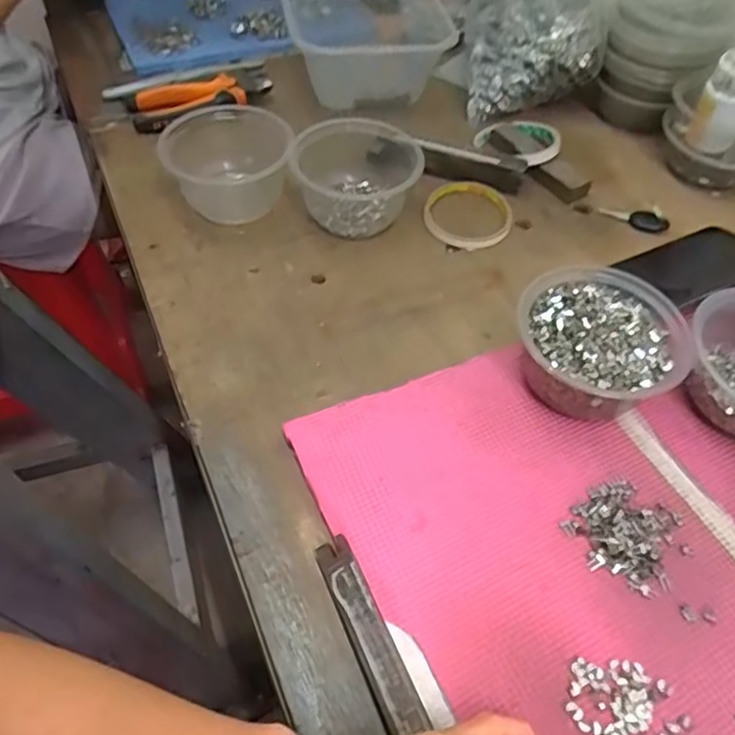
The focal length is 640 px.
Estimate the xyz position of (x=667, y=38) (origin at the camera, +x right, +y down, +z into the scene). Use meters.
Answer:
(0.295, -0.325, 0.632)

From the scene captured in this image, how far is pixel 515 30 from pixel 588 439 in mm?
479

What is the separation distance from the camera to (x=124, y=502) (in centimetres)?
117.6

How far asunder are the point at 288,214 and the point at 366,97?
0.206m

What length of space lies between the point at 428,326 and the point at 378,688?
0.274m

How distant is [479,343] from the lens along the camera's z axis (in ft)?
1.678

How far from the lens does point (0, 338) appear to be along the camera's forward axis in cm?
75.8

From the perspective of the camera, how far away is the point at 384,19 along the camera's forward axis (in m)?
0.801

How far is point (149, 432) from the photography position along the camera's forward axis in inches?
39.37

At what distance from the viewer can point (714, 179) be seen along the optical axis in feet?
2.104

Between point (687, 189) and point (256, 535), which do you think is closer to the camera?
point (256, 535)

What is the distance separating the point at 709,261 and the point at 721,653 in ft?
1.428

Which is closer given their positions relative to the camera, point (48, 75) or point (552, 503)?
point (552, 503)

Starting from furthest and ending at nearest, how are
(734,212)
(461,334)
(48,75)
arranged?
(48,75)
(734,212)
(461,334)

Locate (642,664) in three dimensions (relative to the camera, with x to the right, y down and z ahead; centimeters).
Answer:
(15.3, 16.6, 35.8)

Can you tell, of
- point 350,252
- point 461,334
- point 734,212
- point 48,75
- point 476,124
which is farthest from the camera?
point 48,75

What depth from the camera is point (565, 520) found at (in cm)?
41.0

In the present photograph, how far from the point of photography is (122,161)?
0.635m

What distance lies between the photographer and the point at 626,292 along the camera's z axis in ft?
1.540

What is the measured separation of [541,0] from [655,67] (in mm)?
141

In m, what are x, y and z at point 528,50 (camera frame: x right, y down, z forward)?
(0.171, -0.336, 0.680)

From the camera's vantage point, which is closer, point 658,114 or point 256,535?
point 256,535

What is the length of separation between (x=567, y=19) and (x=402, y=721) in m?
0.667
